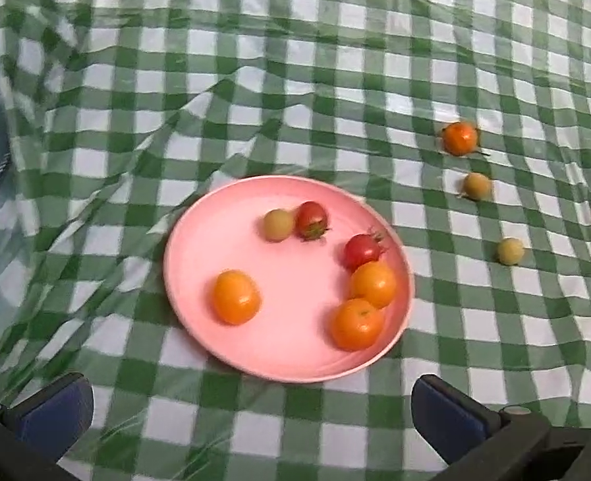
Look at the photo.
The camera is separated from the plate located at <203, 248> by 40 cm.
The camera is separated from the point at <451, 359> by 37 cm.
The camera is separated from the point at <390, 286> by 38 cm.
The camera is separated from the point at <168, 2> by 52 cm.
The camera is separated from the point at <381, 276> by 38 cm.
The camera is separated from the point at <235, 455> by 30 cm.
